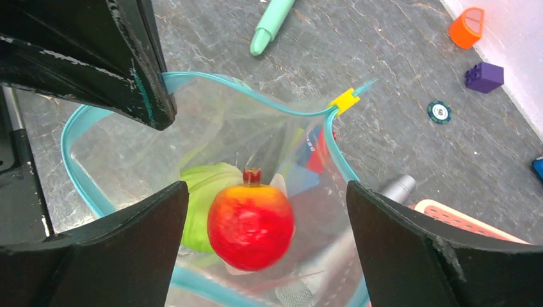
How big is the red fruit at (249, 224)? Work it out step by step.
Physical span ≈ 7.2 cm
Edges: (219, 255), (282, 192)
Span in the image = √((282 − 219)² + (255 − 192)²) = 89 px
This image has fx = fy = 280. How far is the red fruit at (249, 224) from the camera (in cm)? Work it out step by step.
Depth = focal length × physical span / span in the image = 280 × 7.2 / 89 = 22.7 cm
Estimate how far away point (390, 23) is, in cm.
48.1
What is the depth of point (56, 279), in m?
0.058
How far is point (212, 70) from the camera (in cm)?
41.1
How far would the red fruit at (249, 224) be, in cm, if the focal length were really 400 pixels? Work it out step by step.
Depth = focal length × physical span / span in the image = 400 × 7.2 / 89 = 32.4 cm
